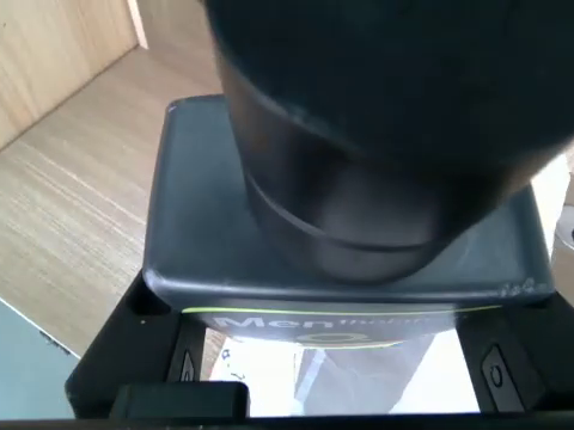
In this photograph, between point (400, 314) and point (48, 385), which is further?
point (48, 385)

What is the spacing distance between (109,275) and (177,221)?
294 millimetres

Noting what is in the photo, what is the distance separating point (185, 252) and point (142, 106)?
39.3 cm

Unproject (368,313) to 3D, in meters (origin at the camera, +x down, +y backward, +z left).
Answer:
(0.020, -0.080, -0.017)

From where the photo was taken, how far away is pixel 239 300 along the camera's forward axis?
0.243 ft

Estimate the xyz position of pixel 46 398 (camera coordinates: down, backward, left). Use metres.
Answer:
(0.385, -0.811, 0.505)

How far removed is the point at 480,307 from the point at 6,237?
0.386 metres

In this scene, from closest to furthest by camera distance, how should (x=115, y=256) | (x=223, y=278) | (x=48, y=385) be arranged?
1. (x=223, y=278)
2. (x=115, y=256)
3. (x=48, y=385)

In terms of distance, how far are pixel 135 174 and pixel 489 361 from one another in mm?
359

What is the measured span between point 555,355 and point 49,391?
0.990 meters

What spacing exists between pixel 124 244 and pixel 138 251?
0.045 ft

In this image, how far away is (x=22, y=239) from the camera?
1.112 ft

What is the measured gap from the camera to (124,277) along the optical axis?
1.093ft

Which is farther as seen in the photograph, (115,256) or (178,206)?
(115,256)

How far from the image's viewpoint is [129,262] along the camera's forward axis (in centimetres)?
34.0

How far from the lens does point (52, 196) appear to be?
0.361 metres

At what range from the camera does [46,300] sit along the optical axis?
0.318m

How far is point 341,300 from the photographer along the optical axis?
7.3 centimetres

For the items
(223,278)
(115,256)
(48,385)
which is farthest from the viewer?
(48,385)

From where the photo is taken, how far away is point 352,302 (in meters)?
0.074

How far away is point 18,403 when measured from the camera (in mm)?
801

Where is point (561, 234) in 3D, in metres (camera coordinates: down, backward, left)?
(0.020, -0.395, -0.280)

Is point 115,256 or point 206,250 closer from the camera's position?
point 206,250
